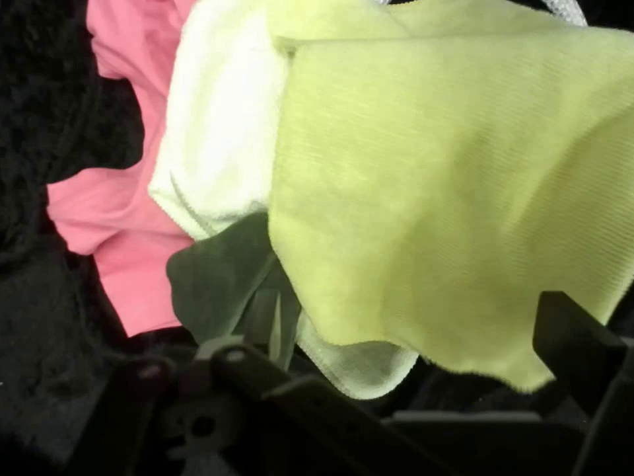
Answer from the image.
> Tell me the distance between the pink cloth seen at column 121, row 205 and the spot at pixel column 71, row 353. (in metres)
0.118m
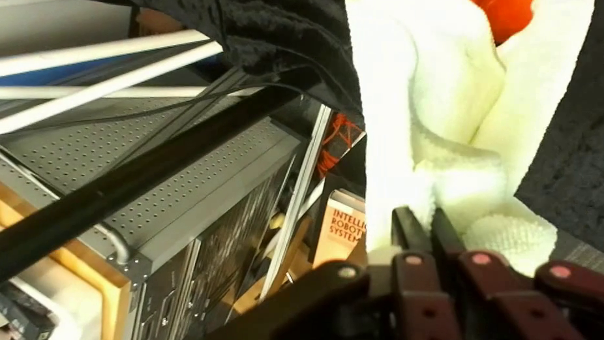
> Tell me the distance between the spot at pixel column 242, row 218 and the spot at pixel column 325, row 25. (in metres)
0.995m
